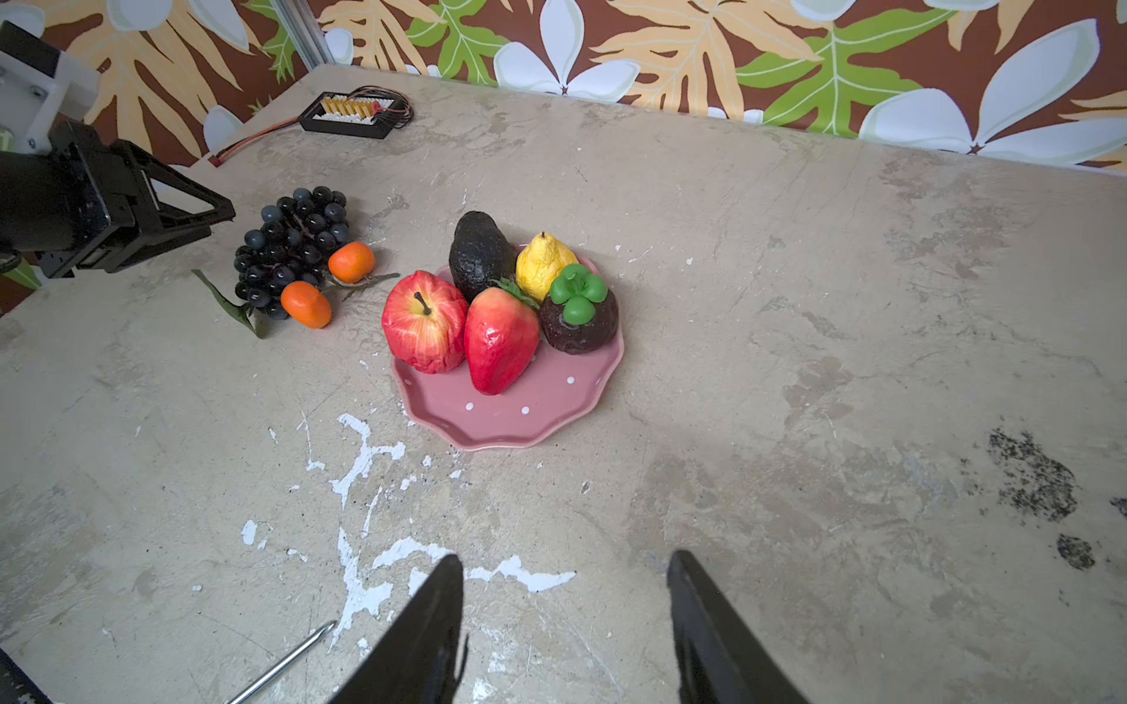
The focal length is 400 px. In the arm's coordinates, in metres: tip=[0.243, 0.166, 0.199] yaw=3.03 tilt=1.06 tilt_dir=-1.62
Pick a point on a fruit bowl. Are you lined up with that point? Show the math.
Fruit bowl: at (553, 394)
Going straight down, the gripper lands at: (591, 610)
Error right in the picture ≈ -0.023 m
Error up in the picture ≈ 0.138 m
Picture right, in the arm's axes = (cos(yaw), sin(yaw)) = (cos(3.03), sin(3.03)) = (-0.994, 0.111)
Picture up, in the arm's axes = (-sin(yaw), cos(yaw)) = (-0.111, -0.994)
Move = error right * picture right + error up * picture up = -0.023 * (-0.994, 0.111) + 0.138 * (-0.111, -0.994) = (0.008, -0.140) m
Goal = tip + move = (0.243, 0.166) + (0.008, -0.140) = (0.251, 0.026) m
Length of the move = sqrt(0.008^2 + (-0.140)^2) = 0.140 m
Lined up (within 0.02 m)? 0.140 >= 0.02, so no
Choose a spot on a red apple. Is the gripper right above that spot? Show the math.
Red apple: at (424, 309)
Going straight down, the gripper lands at: (591, 610)
Error right in the picture ≈ -0.110 m
Error up in the picture ≈ 0.176 m
Picture right, in the arm's axes = (cos(yaw), sin(yaw)) = (cos(3.03), sin(3.03)) = (-0.994, 0.111)
Picture up, in the arm's axes = (-sin(yaw), cos(yaw)) = (-0.111, -0.994)
Move = error right * picture right + error up * picture up = -0.110 * (-0.994, 0.111) + 0.176 * (-0.111, -0.994) = (0.090, -0.187) m
Goal = tip + move = (0.243, 0.166) + (0.090, -0.187) = (0.333, -0.021) m
Length of the move = sqrt(0.090^2 + (-0.187)^2) = 0.208 m
Lined up (within 0.02 m)? 0.208 >= 0.02, so no
